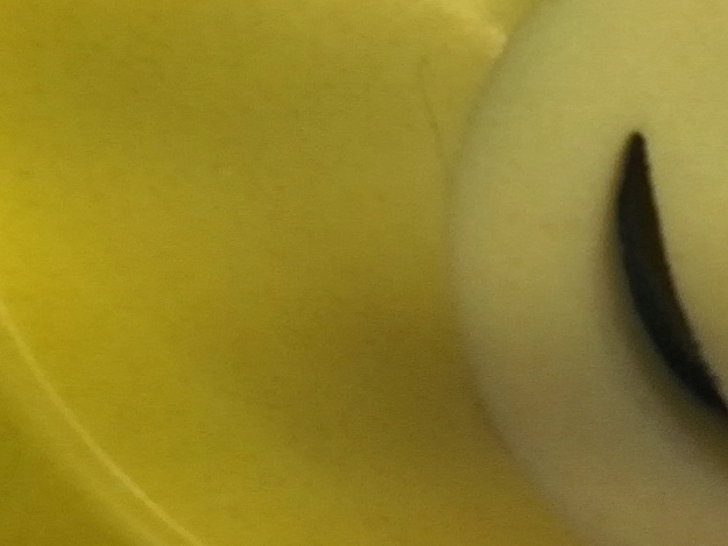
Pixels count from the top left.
From where this photo was taken, how far away is the spot at (422, 508), in millimeters? Answer in JSON. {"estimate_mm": 240}
Please report the distance between the lens and the spot at (227, 447). (Unit: millimeters) Answer in JSON. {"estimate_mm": 246}
Quick check: how far is the spot at (227, 447) from the spot at (287, 439), in millimeters? Answer in JSON. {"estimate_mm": 12}
